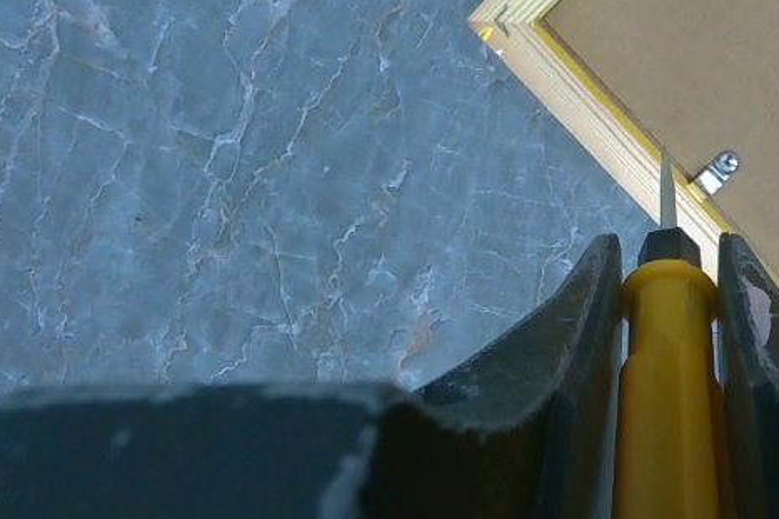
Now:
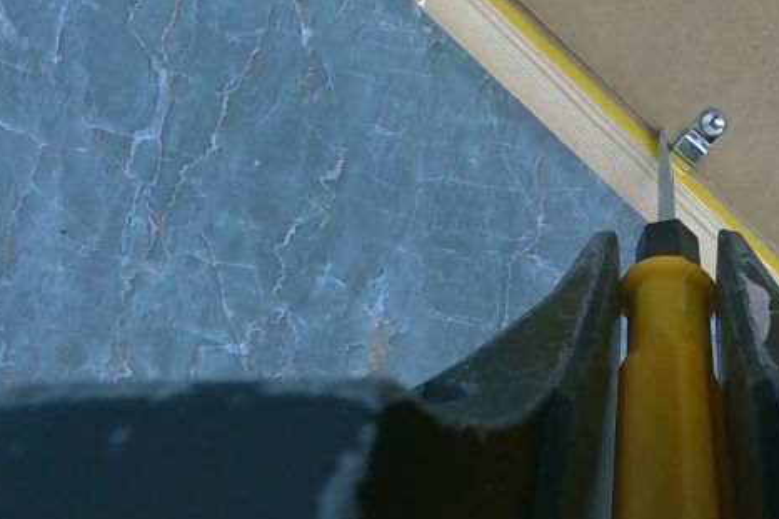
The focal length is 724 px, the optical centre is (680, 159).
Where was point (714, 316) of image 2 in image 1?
moved
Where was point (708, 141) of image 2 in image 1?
[723, 175]
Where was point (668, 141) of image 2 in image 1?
[688, 172]
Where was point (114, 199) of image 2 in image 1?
[189, 193]
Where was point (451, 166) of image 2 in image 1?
[501, 182]
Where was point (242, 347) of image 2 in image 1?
[294, 328]
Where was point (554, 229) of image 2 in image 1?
[585, 239]
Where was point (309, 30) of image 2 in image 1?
[387, 61]
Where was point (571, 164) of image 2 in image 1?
[604, 186]
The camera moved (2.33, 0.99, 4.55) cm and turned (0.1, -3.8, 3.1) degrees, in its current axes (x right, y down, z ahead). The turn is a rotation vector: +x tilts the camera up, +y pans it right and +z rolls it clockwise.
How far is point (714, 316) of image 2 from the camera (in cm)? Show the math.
Match in image 1: it moved, so can't triangulate
Depth ≈ 12.4 cm
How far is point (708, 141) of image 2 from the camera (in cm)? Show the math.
Match in image 1: (723, 175)
Lens distortion: small
With the camera's turn undone = (723, 175) rotated by (-0.1, 3.8, -3.1) degrees = (772, 173)
Disparity in x = 772 − 708 = 64 px
Pixels from centre = 772 − 680 = 92 px
Depth = (focal length × move right − pixels from centre × move ahead) / disparity = (724 × 2.33 − 92 × 4.55) / 64 = (1686.92 − 418.6) / 64 = 1268.32 / 64 = 19.8 cm
